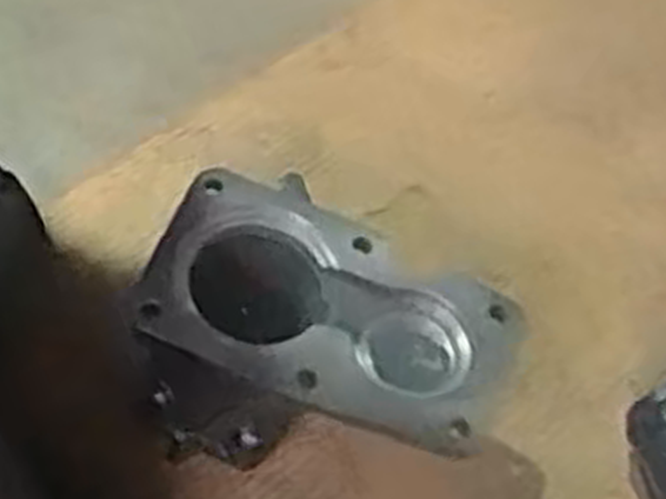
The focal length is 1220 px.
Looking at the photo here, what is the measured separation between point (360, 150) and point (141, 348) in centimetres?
22.7

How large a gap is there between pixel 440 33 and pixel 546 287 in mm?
229

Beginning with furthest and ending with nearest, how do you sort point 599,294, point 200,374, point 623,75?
point 623,75 → point 599,294 → point 200,374

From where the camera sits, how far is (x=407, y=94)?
2.892 ft

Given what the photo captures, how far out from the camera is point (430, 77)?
2.969ft

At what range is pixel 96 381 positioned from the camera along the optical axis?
0.710 meters

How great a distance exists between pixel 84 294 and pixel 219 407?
0.116 m

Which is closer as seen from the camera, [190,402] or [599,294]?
[190,402]

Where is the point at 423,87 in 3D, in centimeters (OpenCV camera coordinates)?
(6.0, -11.3, 88.7)

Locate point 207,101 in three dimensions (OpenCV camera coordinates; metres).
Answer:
(-0.088, -0.104, 0.861)

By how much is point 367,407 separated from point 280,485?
0.114 m

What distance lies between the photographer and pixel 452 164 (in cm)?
87.4

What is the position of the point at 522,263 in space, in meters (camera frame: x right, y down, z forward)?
(0.117, 0.009, 0.830)

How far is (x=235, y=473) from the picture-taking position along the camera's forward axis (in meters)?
0.713

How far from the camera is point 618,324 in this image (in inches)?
31.90

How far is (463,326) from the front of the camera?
2.156ft

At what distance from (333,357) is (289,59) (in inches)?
12.83

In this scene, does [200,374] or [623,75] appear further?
[623,75]

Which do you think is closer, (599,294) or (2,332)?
(2,332)

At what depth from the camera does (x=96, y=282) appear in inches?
29.64

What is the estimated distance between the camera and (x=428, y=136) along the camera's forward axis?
87.7cm

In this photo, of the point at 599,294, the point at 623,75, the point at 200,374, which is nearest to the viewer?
the point at 200,374

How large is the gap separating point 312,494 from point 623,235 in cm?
27.8
